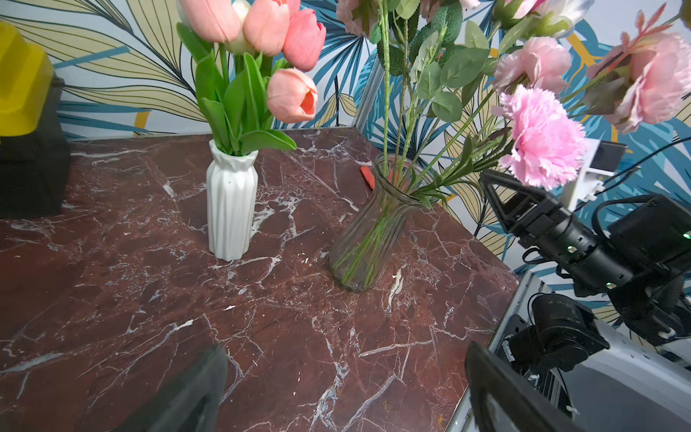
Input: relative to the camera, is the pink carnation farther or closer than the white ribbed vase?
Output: closer
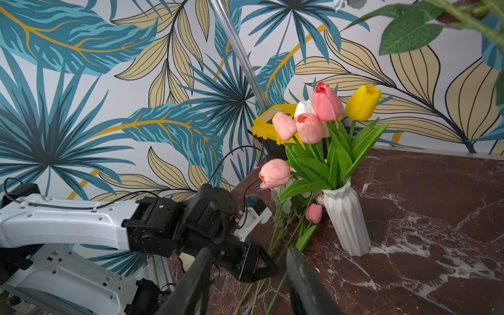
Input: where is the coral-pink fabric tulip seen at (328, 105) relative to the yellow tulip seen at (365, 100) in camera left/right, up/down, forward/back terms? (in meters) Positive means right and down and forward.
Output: [-0.054, 0.010, -0.014]
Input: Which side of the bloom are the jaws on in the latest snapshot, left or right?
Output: left
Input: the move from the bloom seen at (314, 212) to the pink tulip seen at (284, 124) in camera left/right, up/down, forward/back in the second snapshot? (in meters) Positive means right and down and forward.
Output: [-0.108, -0.177, -0.167]
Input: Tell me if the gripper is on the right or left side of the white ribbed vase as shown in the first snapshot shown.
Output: right
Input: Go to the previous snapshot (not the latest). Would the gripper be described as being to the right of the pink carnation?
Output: no
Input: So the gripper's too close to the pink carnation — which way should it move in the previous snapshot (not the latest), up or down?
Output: down
